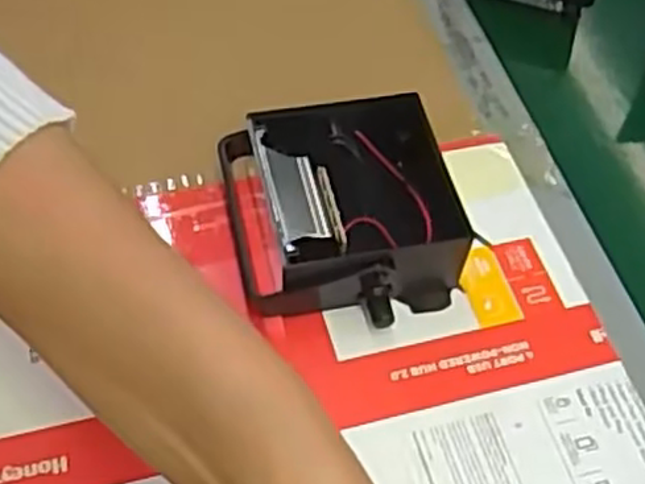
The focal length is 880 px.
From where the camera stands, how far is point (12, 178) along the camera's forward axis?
0.27 meters

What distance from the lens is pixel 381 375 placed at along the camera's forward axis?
368 millimetres

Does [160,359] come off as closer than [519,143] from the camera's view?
Yes

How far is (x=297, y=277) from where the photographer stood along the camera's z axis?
0.36m

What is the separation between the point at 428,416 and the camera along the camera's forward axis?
14.04 inches

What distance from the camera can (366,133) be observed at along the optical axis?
0.42m

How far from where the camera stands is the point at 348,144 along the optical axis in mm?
403

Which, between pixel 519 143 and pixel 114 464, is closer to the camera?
pixel 114 464

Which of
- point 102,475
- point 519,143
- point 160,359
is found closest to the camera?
point 160,359

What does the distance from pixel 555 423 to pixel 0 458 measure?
219 millimetres

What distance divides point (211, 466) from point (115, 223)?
0.255 feet

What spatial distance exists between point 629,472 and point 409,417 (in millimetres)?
89

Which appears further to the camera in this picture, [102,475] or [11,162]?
[102,475]

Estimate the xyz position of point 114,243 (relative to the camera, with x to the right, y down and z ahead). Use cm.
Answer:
(-6.2, 0.0, 26.2)

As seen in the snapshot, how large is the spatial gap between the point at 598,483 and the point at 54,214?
22.9cm

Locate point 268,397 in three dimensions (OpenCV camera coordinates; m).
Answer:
(-0.015, 0.043, 0.244)

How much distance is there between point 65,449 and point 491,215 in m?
0.22

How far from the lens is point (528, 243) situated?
1.351 ft

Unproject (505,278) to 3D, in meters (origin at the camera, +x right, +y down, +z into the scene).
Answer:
(0.083, 0.017, 0.400)

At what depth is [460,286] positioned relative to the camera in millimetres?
393

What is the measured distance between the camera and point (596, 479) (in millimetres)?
346

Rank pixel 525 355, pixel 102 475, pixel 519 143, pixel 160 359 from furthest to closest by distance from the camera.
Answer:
pixel 519 143
pixel 525 355
pixel 102 475
pixel 160 359

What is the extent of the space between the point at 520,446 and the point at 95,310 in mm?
184
